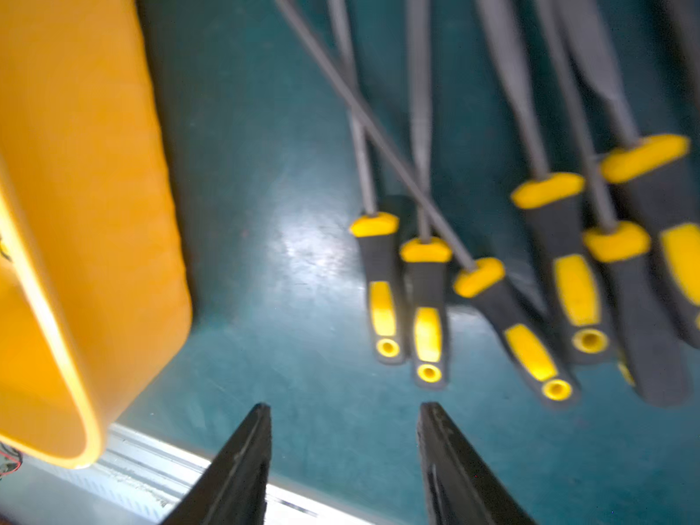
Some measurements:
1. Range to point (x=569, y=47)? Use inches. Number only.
3.4
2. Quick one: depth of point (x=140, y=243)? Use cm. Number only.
11.1
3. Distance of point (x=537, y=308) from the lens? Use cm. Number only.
11.4
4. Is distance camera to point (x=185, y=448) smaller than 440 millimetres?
Yes
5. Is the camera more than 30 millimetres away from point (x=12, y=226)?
Yes
